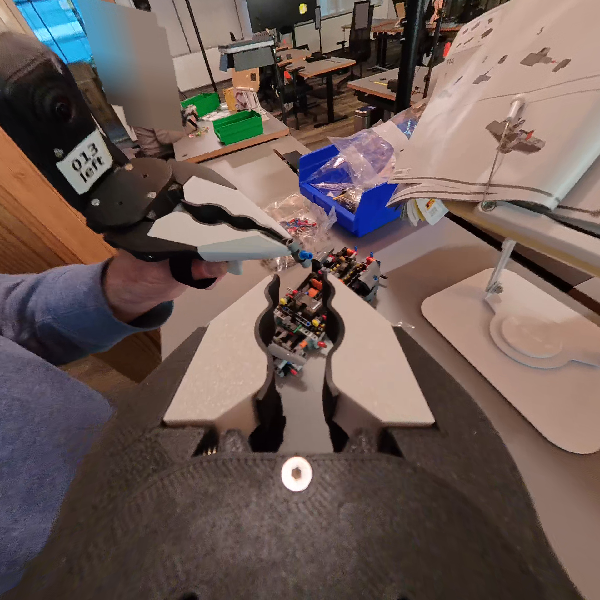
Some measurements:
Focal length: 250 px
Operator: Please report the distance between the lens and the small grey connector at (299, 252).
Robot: 17.2 cm
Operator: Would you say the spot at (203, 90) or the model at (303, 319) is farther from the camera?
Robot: the spot at (203, 90)
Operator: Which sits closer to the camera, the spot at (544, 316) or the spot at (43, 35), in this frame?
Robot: the spot at (544, 316)
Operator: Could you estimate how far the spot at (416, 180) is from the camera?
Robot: 31.1 cm
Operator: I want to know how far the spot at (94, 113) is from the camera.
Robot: 404.0 cm
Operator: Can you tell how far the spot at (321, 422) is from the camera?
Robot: 30.3 cm
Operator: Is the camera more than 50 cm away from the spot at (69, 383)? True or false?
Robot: false
